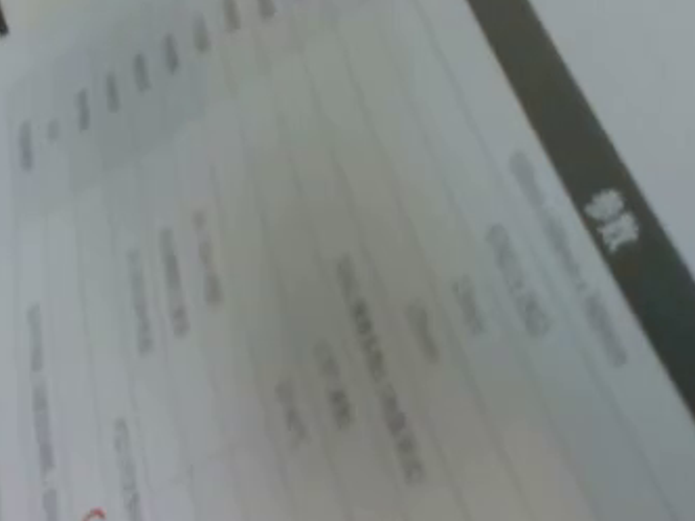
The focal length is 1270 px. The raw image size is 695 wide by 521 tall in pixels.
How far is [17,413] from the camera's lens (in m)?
0.213

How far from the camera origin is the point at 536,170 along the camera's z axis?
18.3cm

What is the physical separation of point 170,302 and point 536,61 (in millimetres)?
70

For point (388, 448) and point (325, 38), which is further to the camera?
point (325, 38)

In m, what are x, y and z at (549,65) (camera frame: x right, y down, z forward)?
(0.030, -0.029, 0.192)

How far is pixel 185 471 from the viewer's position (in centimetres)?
18.7

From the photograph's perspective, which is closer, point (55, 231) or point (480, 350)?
point (480, 350)

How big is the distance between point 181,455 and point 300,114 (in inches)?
2.42

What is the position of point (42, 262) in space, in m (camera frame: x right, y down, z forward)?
(-0.055, 0.000, 0.229)

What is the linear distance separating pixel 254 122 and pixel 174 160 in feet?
0.055

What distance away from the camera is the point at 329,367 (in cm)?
18.4

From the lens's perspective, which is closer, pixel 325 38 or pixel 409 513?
pixel 409 513

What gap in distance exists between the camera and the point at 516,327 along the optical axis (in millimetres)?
172

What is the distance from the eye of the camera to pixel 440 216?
0.188m

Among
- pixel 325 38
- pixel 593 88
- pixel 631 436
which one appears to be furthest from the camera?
pixel 325 38

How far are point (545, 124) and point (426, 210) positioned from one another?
0.84 inches

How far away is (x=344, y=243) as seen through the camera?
19.4cm

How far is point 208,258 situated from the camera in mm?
207

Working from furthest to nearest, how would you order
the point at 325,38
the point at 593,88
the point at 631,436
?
the point at 325,38 → the point at 593,88 → the point at 631,436

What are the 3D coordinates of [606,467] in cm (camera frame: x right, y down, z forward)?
(3.1, 2.5, 15.5)

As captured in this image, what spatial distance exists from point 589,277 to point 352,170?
0.047 m

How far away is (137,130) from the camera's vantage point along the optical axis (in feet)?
0.765

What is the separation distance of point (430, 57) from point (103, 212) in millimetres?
66
